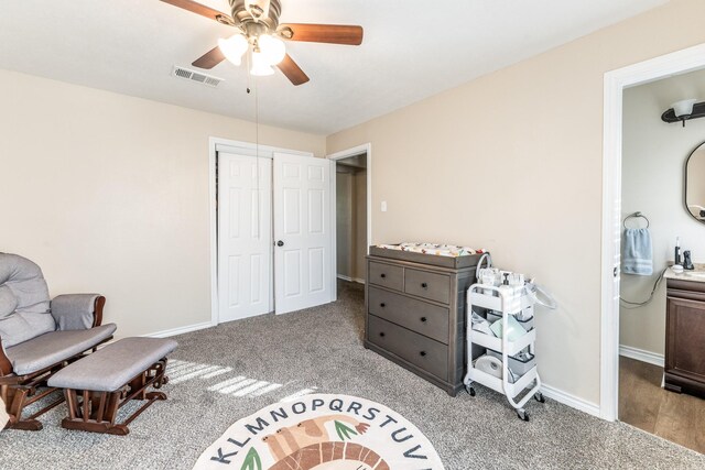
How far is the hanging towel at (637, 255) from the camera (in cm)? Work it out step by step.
Edge pixels: (637, 228), (637, 275)
Real span ≈ 39.2 cm
Span in the image = 275 - 228 = 47 px
Focal length ≈ 300 px
Depth = focal length * real span / span in the image = 300 * 39.2 / 47 = 250.2 cm
